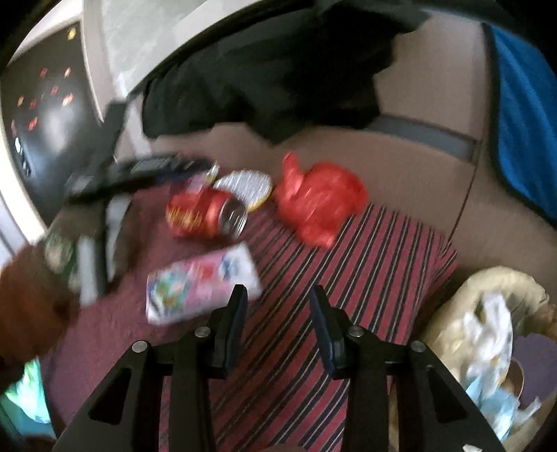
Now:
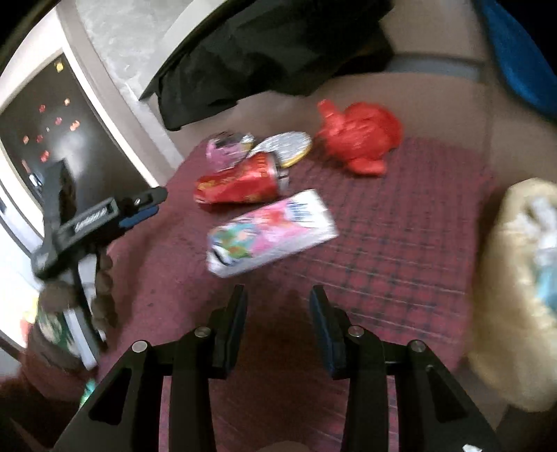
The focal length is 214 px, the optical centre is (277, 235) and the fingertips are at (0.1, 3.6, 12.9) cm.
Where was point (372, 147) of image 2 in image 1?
[325, 217]
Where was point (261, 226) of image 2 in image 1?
[194, 281]
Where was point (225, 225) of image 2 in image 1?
[164, 272]
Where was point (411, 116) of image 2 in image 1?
[380, 183]
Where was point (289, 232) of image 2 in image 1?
[219, 293]
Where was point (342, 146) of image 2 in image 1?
[293, 211]
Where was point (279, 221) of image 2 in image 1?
[210, 278]
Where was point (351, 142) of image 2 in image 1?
[303, 208]
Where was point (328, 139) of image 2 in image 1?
[281, 201]
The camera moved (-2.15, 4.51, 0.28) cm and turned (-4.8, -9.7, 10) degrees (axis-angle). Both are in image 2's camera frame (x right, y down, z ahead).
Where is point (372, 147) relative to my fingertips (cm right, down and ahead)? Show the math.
Same point in image 1: (325, 217)
Lens distortion: too large to triangulate
Depth ≈ 19.8 cm
Right of the camera ≈ 10.2 cm
Down from the camera ≈ -9.4 cm
From the fingertips = (right, down, depth) - fingertips = (10.2, -9.4, 19.8) - (0.1, 3.6, 12.9) = (10.1, -13.0, 6.9) cm
Would the fingertips close on that exact spot? no
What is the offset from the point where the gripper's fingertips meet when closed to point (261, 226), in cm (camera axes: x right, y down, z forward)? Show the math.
Same point in image 1: (194, 281)
Lens distortion: too large to triangulate
Depth ≈ 19.1 cm
Right of the camera = (x - centre x) · depth / focal length = (261 - 277) · 19.1 / 214 = -1.4 cm
Down from the camera = (y - centre y) · depth / focal length = (226 - 235) · 19.1 / 214 = -0.8 cm
From the fingertips = (right, down, depth) - fingertips = (-1.4, -0.8, 19.1) - (0.1, 3.6, 12.9) = (-1.5, -4.4, 6.2) cm
Would the fingertips close on that exact spot? no
